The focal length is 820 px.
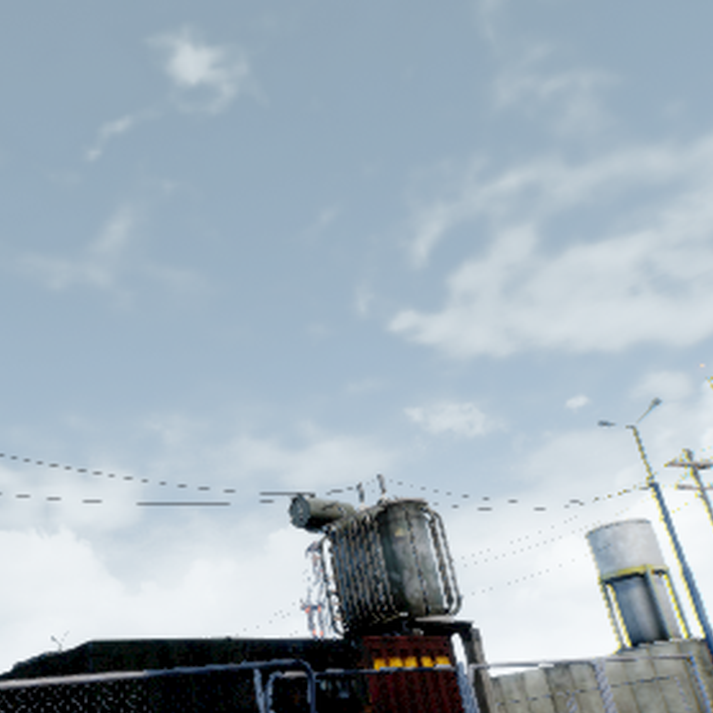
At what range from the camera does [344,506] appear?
22079 mm

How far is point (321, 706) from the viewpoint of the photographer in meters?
12.7

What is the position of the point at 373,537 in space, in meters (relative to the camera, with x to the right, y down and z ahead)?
(0.20, 4.53, 19.86)

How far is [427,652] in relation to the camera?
15.2 m

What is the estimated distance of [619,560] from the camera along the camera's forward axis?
55632 millimetres

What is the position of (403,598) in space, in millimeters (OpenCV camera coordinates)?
(888, 5697, 18894)

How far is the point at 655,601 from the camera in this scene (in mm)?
54183

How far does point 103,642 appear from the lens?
33.7ft

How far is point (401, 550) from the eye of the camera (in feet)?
63.3

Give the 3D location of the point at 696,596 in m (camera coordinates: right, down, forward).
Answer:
(9.79, 7.43, 26.24)

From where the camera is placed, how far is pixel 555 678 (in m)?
38.2

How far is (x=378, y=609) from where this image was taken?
18632 millimetres
